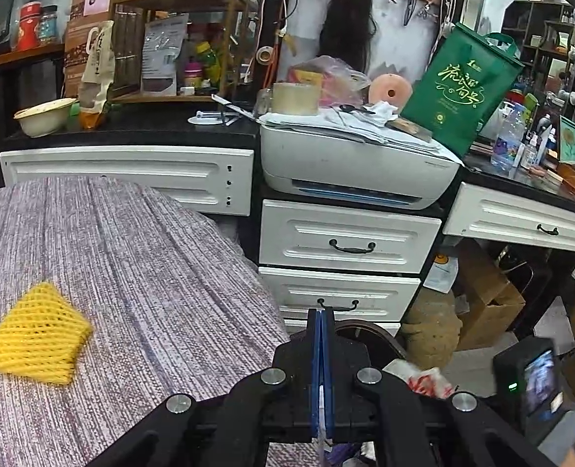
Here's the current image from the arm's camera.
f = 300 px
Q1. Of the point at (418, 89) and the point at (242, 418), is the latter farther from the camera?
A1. No.

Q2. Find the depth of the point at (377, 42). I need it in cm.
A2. 80.0

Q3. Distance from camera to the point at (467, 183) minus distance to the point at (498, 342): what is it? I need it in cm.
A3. -45.0

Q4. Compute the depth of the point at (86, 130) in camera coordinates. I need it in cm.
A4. 57.9

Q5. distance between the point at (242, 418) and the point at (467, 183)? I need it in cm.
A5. 73.2

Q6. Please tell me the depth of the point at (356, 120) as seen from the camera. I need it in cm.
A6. 59.5

